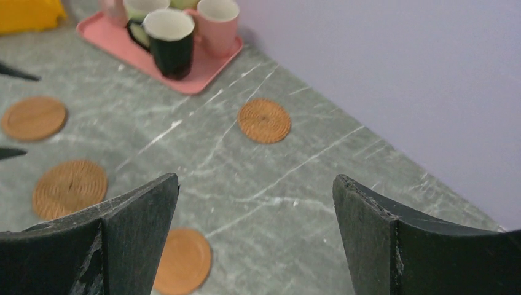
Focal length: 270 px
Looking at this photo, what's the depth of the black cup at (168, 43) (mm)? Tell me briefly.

The distance from the camera to the black cup at (168, 43) is 449 millimeters.

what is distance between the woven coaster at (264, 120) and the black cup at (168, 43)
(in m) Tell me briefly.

Going straight from the woven coaster at (264, 120) to the black cup at (168, 43) covers 0.221 meters.

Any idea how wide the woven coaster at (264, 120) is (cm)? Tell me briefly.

In reality, the woven coaster at (264, 120) is 10.9 centimeters wide.

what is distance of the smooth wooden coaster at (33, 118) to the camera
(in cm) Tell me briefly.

Along the camera's viewing axis, the smooth wooden coaster at (33, 118) is 43.9 centimeters out.

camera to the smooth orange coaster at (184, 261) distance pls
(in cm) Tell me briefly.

Looking through the camera, the smooth orange coaster at (184, 261) is about 37.8 centimeters away.

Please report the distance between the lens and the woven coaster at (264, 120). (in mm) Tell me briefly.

From the viewpoint of this photo, the woven coaster at (264, 120) is 535 millimeters away.

